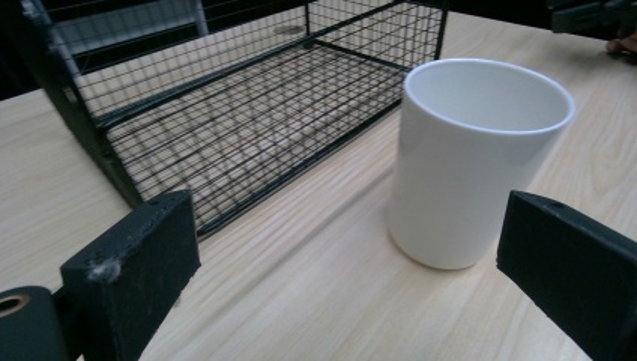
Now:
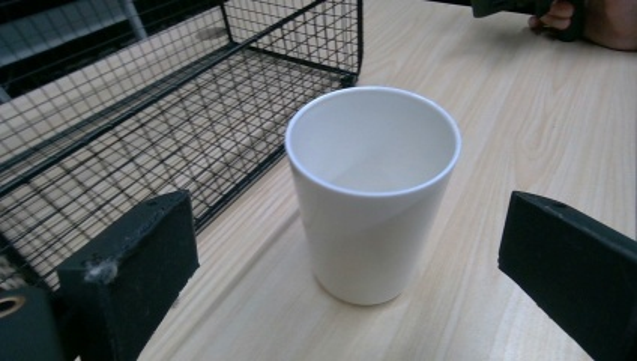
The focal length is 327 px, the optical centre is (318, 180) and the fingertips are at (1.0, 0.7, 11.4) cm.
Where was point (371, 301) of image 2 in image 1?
[446, 266]
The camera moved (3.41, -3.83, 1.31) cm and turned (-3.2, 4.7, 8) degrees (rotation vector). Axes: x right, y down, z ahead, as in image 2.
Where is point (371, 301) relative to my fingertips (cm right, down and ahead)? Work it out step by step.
In image 1: (446, 266)
Lens distortion: small
With the camera's turn undone = (446, 266) rotated by (3.2, -4.7, -8) degrees = (424, 229)
Shift in y = 229 - 301 = -72 px
Pixels from centre = 229 - 180 = 49 px
Depth = (focal length * move down - pixels from centre * move ahead) / shift = (327 * (-3.83) - 49 * 1.31) / (-72) = (-1252.41 - 64.19) / (-72) = -1316.6 / (-72) = 18.3 cm
Right of the camera = (x - centre x) * depth / focal length = (371 - 318) * 18.3 / 327 = 3.0 cm
Down from the camera = (y - centre y) * depth / focal length = (301 - 180) * 18.3 / 327 = 6.8 cm
Offset = (right, down, depth) - fingertips = (3.0, 6.8, 18.3) - (1.0, 0.7, 11.4) = (2.0, 6.1, 6.9) cm
Would closing now pinch that exact spot? no
